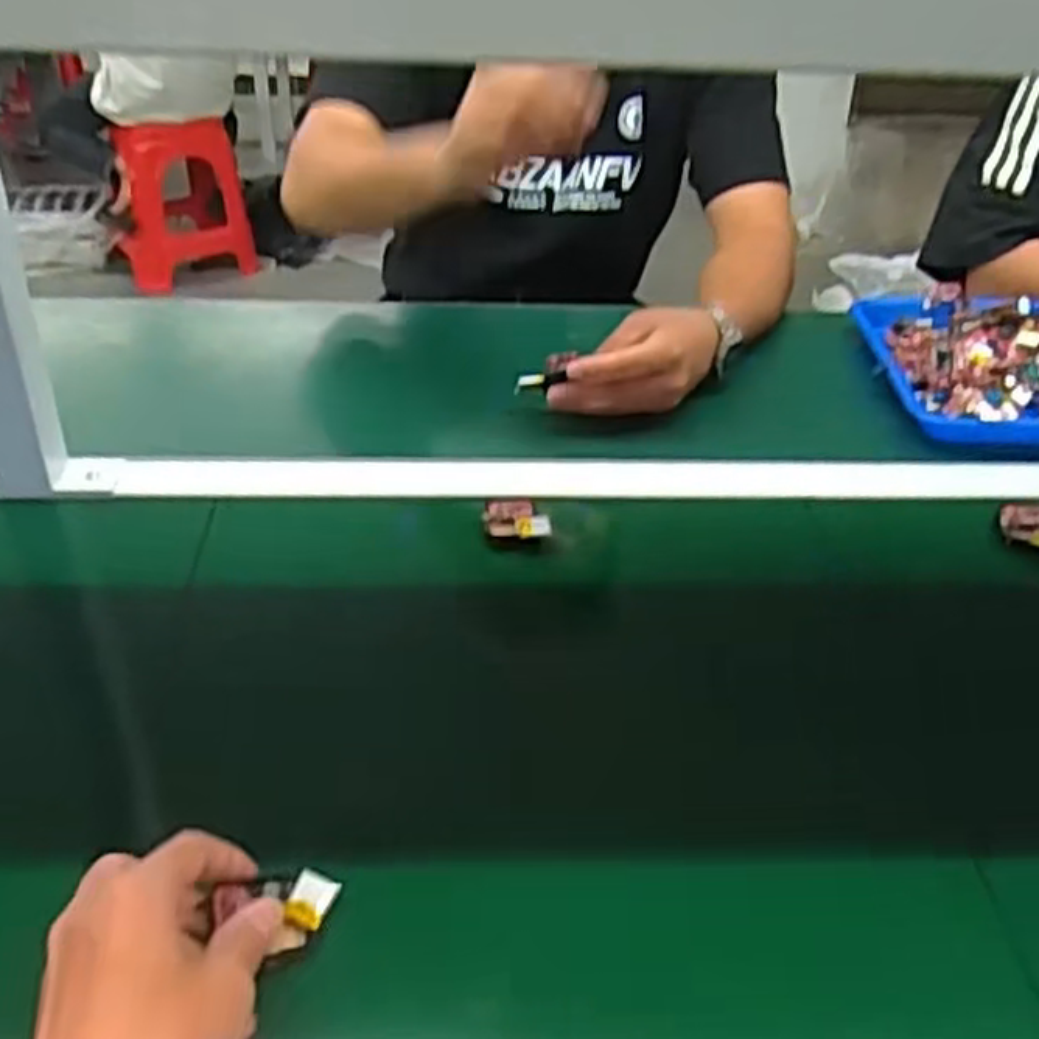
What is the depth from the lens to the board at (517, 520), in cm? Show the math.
Edge pixels: (482, 522), (550, 519)
True size parallel to the image plane ~ 4.5 cm
Size in the image = sqrt((550 - 482)**2 + (522 - 519)**2) = 68 px
Focal length ~ 1070 px
Depth = focal length * true size / size in the image = 1070 * 4.5 / 68 = 70.8 cm
